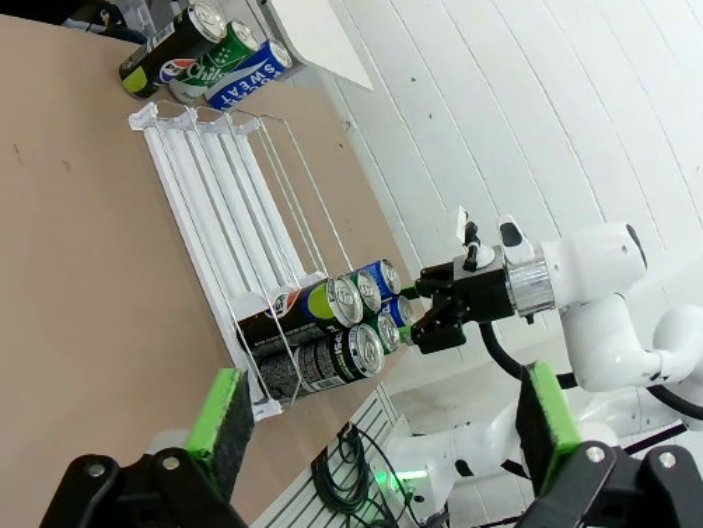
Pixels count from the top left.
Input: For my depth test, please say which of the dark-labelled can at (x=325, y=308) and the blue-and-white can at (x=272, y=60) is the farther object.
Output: blue-and-white can
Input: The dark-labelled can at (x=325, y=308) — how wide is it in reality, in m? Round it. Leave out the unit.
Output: 0.05
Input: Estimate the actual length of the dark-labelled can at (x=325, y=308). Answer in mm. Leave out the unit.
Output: 133
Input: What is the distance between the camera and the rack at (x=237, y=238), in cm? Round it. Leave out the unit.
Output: 64
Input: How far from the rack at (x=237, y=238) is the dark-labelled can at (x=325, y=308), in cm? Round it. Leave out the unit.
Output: 19
